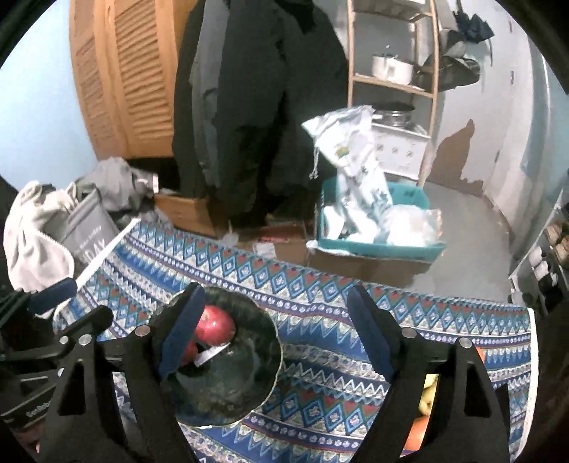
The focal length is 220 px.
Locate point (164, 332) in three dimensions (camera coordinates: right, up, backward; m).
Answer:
(-0.043, -0.039, -0.071)

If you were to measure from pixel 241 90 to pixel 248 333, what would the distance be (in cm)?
50.6

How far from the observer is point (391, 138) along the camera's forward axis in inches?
22.72

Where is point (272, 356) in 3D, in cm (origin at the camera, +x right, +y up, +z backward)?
(-0.3, -17.9, -27.7)

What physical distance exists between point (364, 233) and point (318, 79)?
0.432 metres

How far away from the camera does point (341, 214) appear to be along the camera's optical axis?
579 millimetres

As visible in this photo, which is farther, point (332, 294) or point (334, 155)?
point (334, 155)

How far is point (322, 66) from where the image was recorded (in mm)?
498

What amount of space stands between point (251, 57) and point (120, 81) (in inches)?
23.27

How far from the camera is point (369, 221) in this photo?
0.542 meters

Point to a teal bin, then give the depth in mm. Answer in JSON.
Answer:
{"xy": [377, 245], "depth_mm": 474}

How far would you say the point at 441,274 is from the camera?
77.6cm

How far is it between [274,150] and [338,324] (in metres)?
0.488

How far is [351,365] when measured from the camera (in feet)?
0.897

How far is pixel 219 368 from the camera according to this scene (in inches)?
11.64

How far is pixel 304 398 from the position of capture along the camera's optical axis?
23.6 centimetres

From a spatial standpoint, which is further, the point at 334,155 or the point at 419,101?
the point at 419,101

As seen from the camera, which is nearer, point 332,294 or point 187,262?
point 332,294
